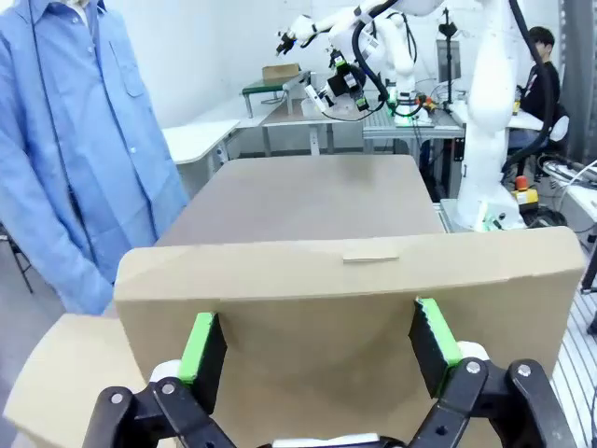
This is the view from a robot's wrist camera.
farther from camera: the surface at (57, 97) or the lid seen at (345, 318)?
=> Probably the surface at (57, 97).
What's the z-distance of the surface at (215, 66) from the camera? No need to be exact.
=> Close to 305 centimeters.
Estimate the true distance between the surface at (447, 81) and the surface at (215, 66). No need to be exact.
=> Roughly 219 centimeters in a straight line.
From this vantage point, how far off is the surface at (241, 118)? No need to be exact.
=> 212 centimeters from the camera.
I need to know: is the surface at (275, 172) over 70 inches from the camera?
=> No
